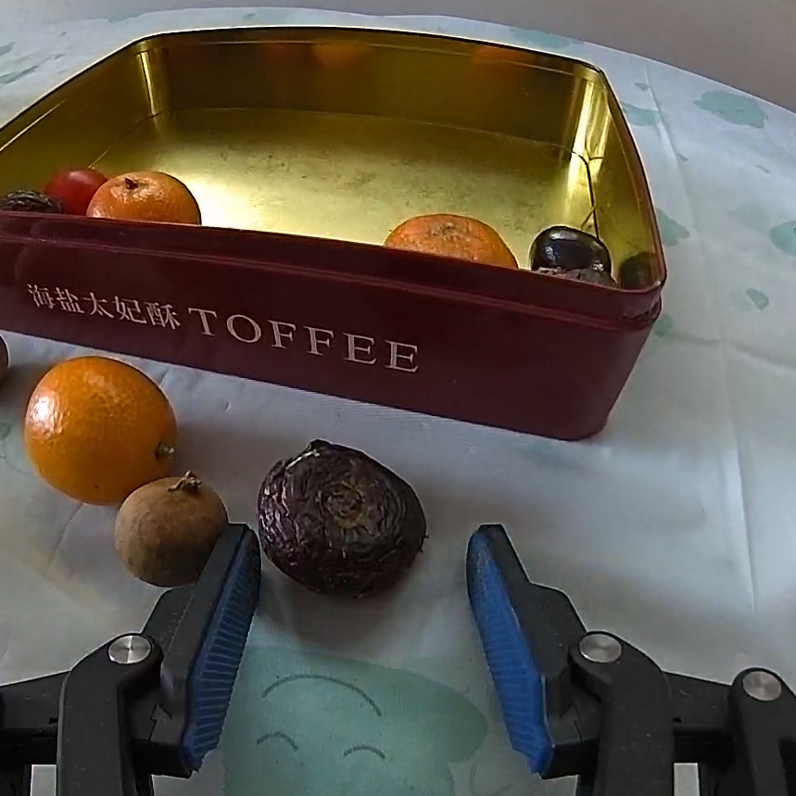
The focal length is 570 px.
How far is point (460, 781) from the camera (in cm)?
9.5
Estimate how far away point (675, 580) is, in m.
0.121
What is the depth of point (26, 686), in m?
0.069
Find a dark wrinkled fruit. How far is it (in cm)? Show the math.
Pixel: (342, 524)
Edge pixels: (265, 478), (410, 565)
Apparent size = √((410 − 265)² + (565 − 478)²) = 169 px
Real size ≈ 3.5 cm
Distance from the camera = focal length × real size / apparent size = 570 × 3.5 / 169 = 11.8 cm
